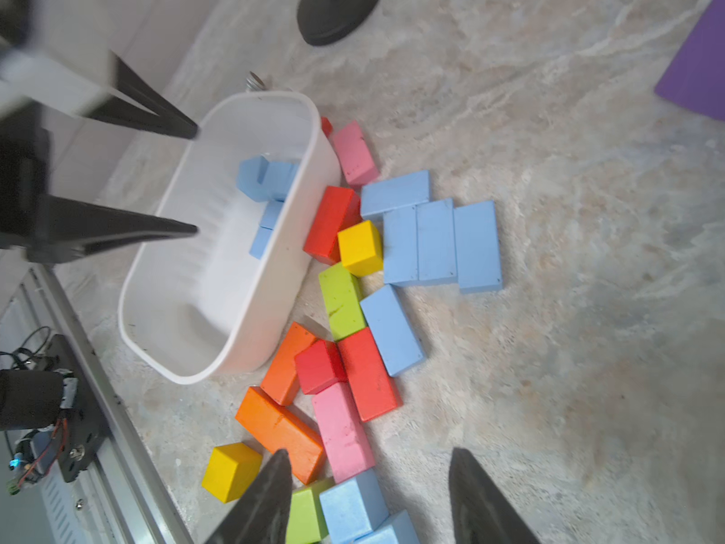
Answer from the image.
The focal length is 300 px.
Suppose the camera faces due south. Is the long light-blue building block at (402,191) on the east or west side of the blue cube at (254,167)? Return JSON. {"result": "west"}
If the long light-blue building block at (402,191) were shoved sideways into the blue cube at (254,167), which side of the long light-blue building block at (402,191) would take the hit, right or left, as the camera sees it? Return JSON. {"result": "left"}
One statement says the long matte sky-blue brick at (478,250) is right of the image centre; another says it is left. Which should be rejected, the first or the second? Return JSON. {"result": "the second"}
